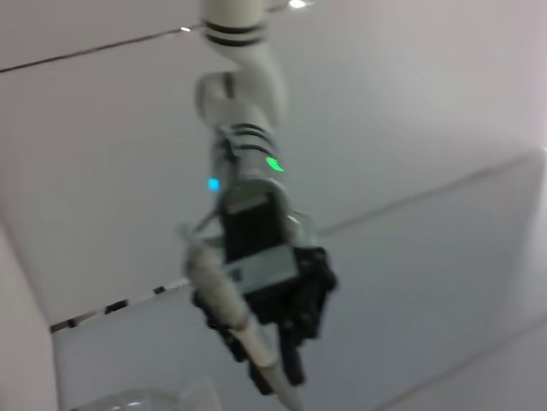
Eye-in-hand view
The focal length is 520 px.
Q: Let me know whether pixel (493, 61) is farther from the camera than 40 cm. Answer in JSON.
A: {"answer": true}
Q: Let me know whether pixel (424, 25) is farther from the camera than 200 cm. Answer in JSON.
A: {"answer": false}
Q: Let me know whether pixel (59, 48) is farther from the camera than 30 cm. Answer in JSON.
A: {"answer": true}
